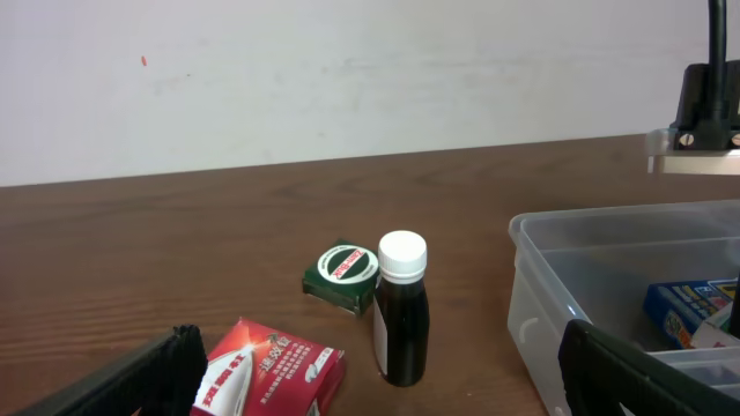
- my fingertips and the bottle: how far apart?
[A] 21 cm [B] 14 cm
- [B] 14 cm
- Along the direction of approach, how far does the red box near 273,376 lie ahead of the tips?
[A] 10 cm [B] 16 cm
- [A] 10 cm
- The red box near 273,376 sideways from the fingers: how far?
[A] right 6 cm [B] left 6 cm
- [B] left 6 cm
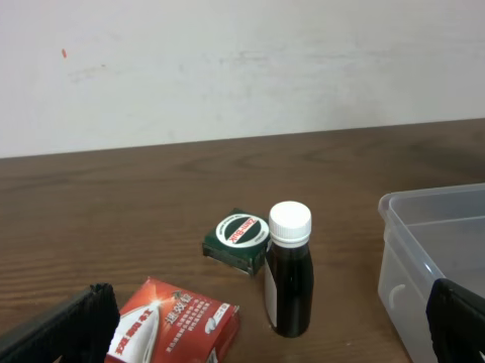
- my fingertips and the white cap: how far apart?
[A] 13 cm [B] 25 cm
- [A] 13 cm
- Along the direction of approach, how far does the small green box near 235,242 lie ahead of the tips?
[A] 20 cm [B] 14 cm [C] 9 cm
- [A] 20 cm
- The small green box sideways from the fingers: how far?
[A] right 3 cm [B] left 3 cm
- [B] left 3 cm
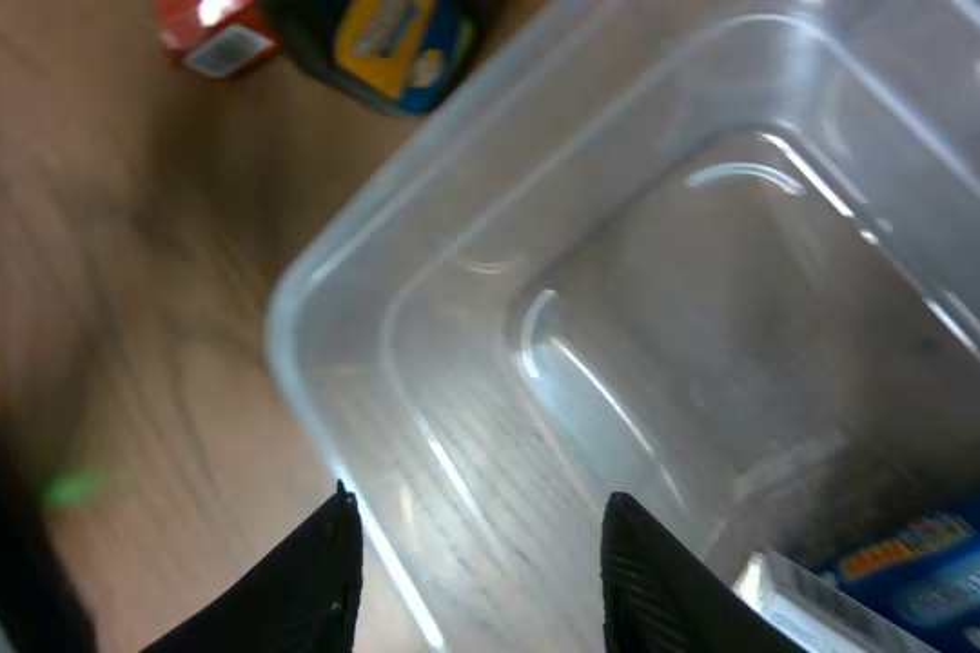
- my fingertips and the red box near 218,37: how far apart?
[A] 2 cm [B] 5 cm [C] 10 cm [D] 23 cm
- [D] 23 cm
- Along the direction of approach, how far does the blue-and-white pack lie ahead of the tips? No need to be exact.
- 3 cm
- The blue-and-white pack sideways from the fingers: how far?
[A] right 11 cm [B] left 11 cm
- [A] right 11 cm
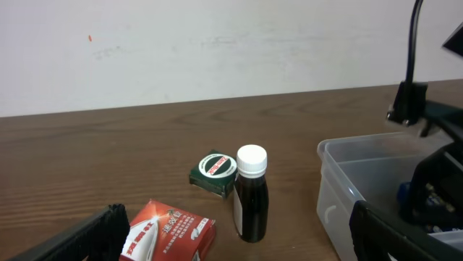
- my fingertips and the white cap: how far apart?
[A] 5 cm [B] 13 cm [C] 8 cm [D] 3 cm
- [B] 13 cm
- Along the direction of approach, how far does the bottle lie ahead of the tips?
[A] 11 cm [B] 22 cm
- [A] 11 cm
- The bottle sideways from the fingers: how far? No need to be exact.
- right 2 cm
